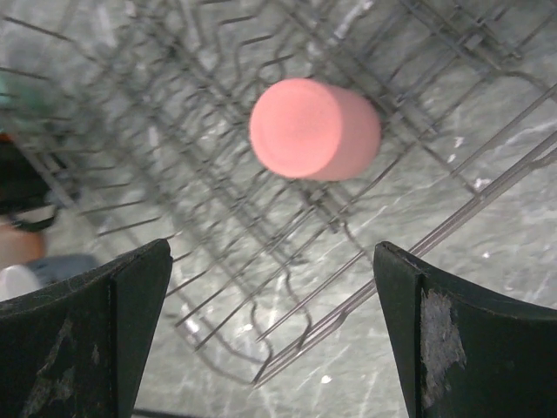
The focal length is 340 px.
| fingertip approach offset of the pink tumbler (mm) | 84 |
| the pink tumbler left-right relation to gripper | right |
